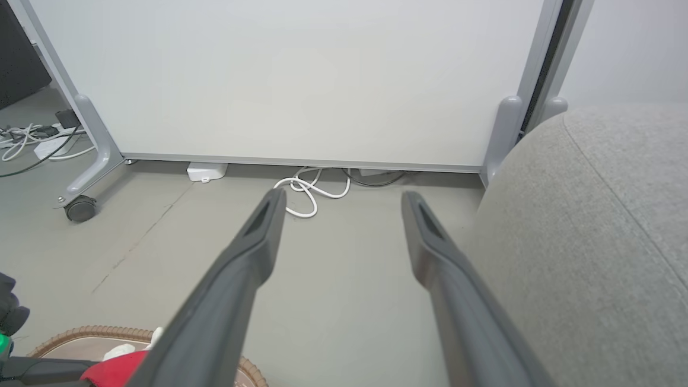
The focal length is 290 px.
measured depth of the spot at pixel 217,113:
64.7 centimeters.
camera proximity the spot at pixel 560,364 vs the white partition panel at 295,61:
The spot at pixel 560,364.
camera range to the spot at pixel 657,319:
13.4 centimeters.
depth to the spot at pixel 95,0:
51.9 centimeters.
